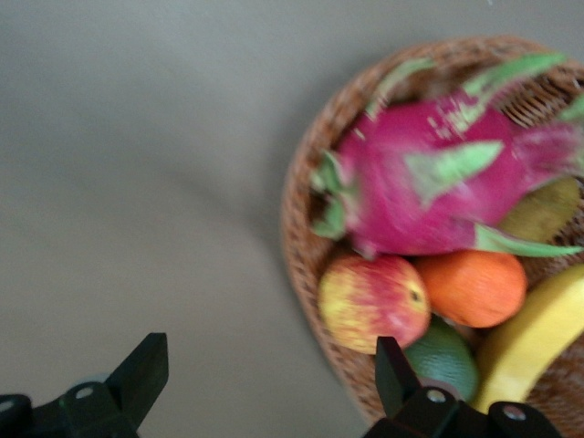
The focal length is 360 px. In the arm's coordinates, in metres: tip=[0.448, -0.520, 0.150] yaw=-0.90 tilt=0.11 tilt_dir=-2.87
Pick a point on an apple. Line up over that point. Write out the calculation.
Apple: pixel (370, 298)
Spot straight below the gripper: (290, 260)
Error right in the image ≈ 0.054 m
Error up in the image ≈ 0.003 m
Image right, in the arm's axes = (cos(yaw), sin(yaw)) = (cos(-0.90), sin(-0.90)) = (0.622, -0.783)
Image up, in the arm's axes = (-sin(yaw), cos(yaw)) = (0.783, 0.622)
Move = error right × image right + error up × image up = 0.054 × (0.622, -0.783) + 0.003 × (0.783, 0.622) = (0.036, -0.040) m
New position = tip + move = (0.448, -0.520) + (0.036, -0.040) = (0.484, -0.560) m
Distance to move = √(0.036² + (-0.040)²) = 0.054 m
Lined up before the move (within 0.02 m)? 0.054 ≥ 0.02, so no
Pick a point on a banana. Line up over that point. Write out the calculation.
Banana: pixel (520, 349)
Spot straight below the gripper: (290, 260)
Error right in the image ≈ 0.180 m
Error up in the image ≈ -0.059 m
Image right, in the arm's axes = (cos(yaw), sin(yaw)) = (cos(-0.90), sin(-0.90)) = (0.622, -0.783)
Image up, in the arm's axes = (-sin(yaw), cos(yaw)) = (0.783, 0.622)
Move = error right × image right + error up × image up = 0.180 × (0.622, -0.783) + (-0.059) × (0.783, 0.622) = (0.066, -0.178) m
New position = tip + move = (0.448, -0.520) + (0.066, -0.178) = (0.514, -0.698) m
Distance to move = √(0.066² + (-0.178)²) = 0.190 m
Lined up before the move (within 0.02 m)? 0.190 ≥ 0.02, so no
